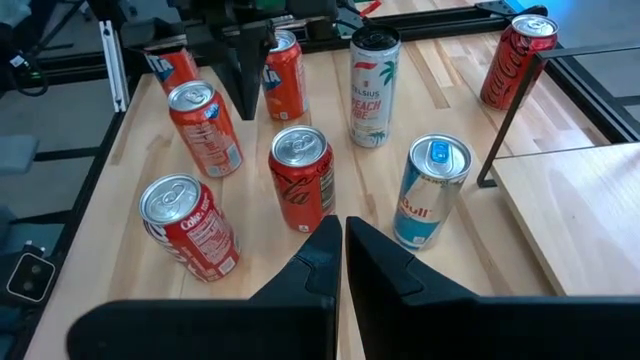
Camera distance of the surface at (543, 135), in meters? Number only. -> 0.458
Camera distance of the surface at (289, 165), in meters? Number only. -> 0.298
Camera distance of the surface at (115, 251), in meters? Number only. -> 0.394
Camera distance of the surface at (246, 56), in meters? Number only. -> 0.281
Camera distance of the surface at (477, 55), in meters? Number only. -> 0.592
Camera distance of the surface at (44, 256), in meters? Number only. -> 0.381
